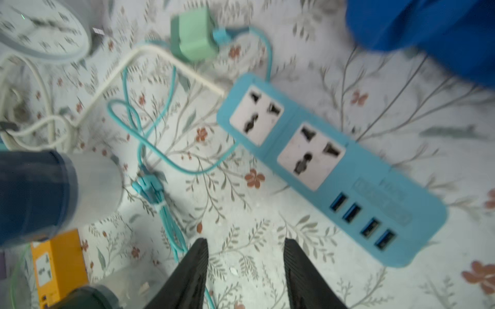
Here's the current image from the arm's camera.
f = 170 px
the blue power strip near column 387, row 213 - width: 0.05 meters
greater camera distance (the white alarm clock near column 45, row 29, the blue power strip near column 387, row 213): the white alarm clock
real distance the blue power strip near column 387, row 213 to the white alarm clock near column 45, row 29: 0.42 meters
